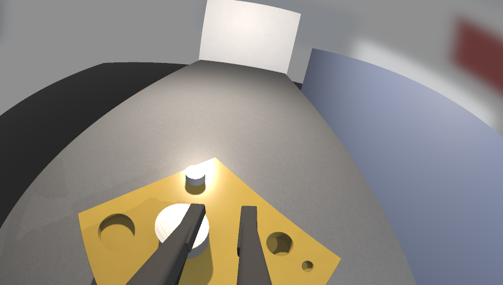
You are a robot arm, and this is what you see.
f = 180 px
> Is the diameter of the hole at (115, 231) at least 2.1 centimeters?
yes
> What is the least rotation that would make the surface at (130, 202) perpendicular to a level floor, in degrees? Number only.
90
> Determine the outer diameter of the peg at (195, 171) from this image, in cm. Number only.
2.2
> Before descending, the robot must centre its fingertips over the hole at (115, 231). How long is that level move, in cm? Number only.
9.3
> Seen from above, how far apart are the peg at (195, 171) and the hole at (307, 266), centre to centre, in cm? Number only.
14.2
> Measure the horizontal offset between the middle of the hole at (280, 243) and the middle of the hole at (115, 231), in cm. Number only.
14.5
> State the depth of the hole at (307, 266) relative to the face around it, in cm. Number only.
0.5
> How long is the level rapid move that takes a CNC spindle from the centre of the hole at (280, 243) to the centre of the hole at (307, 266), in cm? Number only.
3.3
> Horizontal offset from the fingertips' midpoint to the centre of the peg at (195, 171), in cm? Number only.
7.5
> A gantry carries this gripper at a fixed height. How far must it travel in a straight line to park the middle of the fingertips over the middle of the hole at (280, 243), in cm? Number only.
5.2
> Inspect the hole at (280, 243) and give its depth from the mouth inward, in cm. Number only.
1.2
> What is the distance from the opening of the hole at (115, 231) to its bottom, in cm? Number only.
0.6
